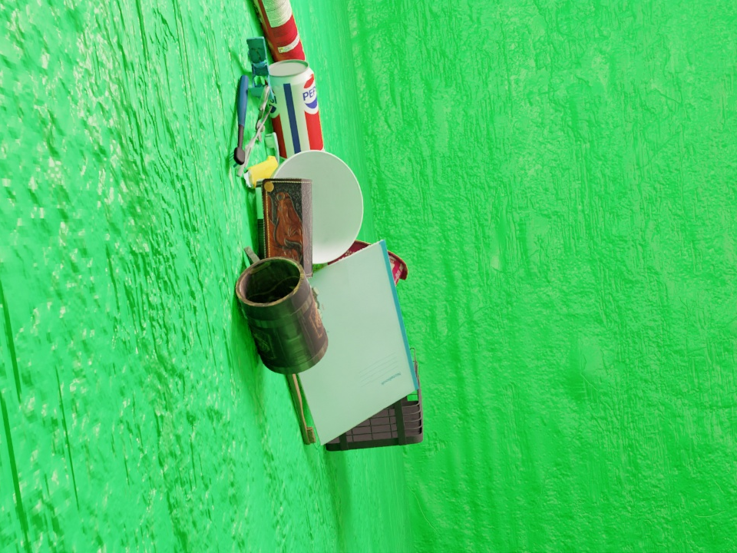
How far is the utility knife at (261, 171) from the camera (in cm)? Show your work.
Edge pixels: (245, 180), (278, 161)
Physical size parallel to the image plane ~ 4.8 cm
Size in pixels = sqrt((278 - 245)**2 + (180 - 161)**2) = 38 px
Focal length ~ 700 px
Depth = focal length * physical size / size in pixels = 700 * 4.8 / 38 = 88.4 cm
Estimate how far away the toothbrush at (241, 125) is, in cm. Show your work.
Edge pixels: (243, 74), (238, 165)
Physical size parallel to the image plane ~ 10.4 cm
Size in pixels = sqrt((243 - 238)**2 + (165 - 74)**2) = 91 px
Depth = focal length * physical size / size in pixels = 700 * 10.4 / 91 = 80.0 cm
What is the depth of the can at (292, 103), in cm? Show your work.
Edge pixels: (288, 59), (300, 152)
Physical size parallel to the image plane ~ 13.4 cm
Size in pixels = sqrt((300 - 288)**2 + (152 - 59)**2) = 94 px
Depth = focal length * physical size / size in pixels = 700 * 13.4 / 94 = 99.8 cm
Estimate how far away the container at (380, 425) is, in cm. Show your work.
Edge pixels: (325, 449), (420, 391)
Physical size parallel to the image plane ~ 19.3 cm
Size in pixels = sqrt((420 - 325)**2 + (449 - 391)**2) = 111 px
Depth = focal length * physical size / size in pixels = 700 * 19.3 / 111 = 121.7 cm
